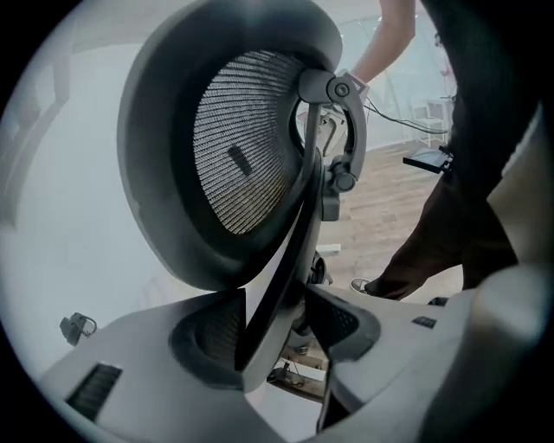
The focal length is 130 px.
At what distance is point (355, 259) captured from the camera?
1.01 m

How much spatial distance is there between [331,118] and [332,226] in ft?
4.42

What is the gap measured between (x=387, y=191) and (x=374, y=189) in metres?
0.17

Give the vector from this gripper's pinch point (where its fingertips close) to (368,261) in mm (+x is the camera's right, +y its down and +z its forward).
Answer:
(732, 276, 805)

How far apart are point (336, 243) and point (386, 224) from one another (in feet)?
1.71

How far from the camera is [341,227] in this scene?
4.415 feet

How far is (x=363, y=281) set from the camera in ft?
2.74

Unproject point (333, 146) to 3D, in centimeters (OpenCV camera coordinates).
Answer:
(13.9, -18.6, 28.3)

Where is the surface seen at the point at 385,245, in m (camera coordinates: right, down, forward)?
(0.903, 0.199, 0.899)

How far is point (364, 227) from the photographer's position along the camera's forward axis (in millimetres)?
1147

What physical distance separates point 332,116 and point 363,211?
4.443 feet

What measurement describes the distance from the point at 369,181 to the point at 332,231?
94.0 cm

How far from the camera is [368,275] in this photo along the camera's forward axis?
0.84 m

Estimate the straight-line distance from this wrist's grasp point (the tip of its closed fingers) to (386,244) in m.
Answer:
1.21

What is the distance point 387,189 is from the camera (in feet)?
4.09

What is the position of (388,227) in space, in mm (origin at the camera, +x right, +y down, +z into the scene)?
(1010, 52, 982)

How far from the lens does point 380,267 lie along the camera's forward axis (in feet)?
2.69

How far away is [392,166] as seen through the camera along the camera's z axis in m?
1.41

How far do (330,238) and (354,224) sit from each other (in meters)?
0.30

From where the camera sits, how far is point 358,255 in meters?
1.01
